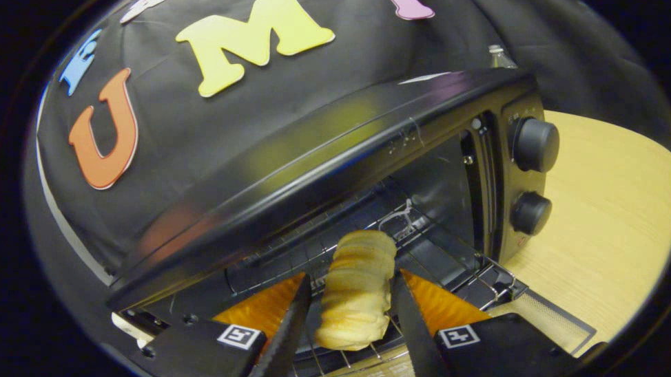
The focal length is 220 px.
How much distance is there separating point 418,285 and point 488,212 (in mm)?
63

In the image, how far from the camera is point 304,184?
7.2cm

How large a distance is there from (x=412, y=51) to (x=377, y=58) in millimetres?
121

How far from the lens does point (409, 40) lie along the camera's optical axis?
0.450 metres

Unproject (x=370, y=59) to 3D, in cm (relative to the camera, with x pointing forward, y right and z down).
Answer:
(44.3, 7.6, -35.9)

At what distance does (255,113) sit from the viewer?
413mm

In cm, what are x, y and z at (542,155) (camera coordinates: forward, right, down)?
(7.4, 10.5, -2.0)

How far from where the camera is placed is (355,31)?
0.414 m

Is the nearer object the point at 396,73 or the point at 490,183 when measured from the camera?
the point at 490,183

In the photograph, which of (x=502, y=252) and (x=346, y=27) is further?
(x=346, y=27)

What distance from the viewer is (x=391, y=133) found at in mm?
72

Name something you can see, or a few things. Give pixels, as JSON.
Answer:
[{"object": "black toaster oven", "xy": [322, 158]}, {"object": "light wooden table", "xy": [604, 214]}, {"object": "pale golden bread roll", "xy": [355, 296]}]

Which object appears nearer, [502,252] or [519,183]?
[519,183]

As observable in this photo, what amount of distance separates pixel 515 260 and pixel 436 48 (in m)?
0.663

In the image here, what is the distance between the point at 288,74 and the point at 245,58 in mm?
117

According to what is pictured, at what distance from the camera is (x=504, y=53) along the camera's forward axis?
224mm

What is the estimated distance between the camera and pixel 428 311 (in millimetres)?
78

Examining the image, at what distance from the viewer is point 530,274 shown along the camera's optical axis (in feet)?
0.392
